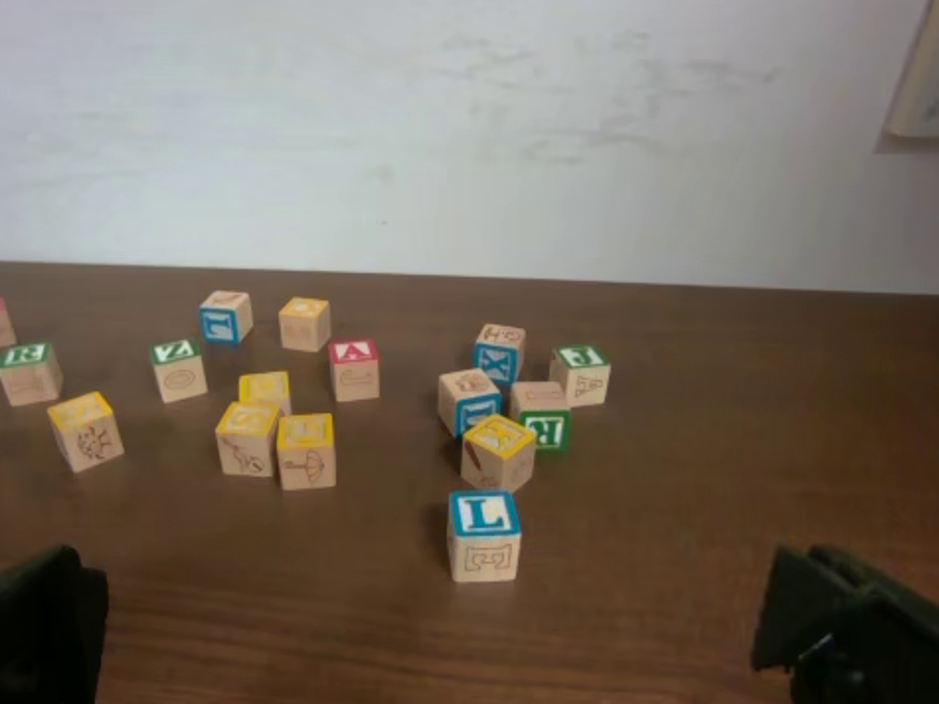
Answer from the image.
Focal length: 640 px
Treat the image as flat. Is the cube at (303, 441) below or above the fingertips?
above
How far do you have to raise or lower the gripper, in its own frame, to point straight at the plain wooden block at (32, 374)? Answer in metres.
down by 0.124m
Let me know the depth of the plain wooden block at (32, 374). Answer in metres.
0.433m
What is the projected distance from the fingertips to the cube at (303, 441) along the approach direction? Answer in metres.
0.229m
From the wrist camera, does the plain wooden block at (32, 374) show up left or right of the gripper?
left
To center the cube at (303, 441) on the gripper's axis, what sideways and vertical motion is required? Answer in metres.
left by 0.056m, down by 0.122m
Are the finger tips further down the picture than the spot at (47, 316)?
yes
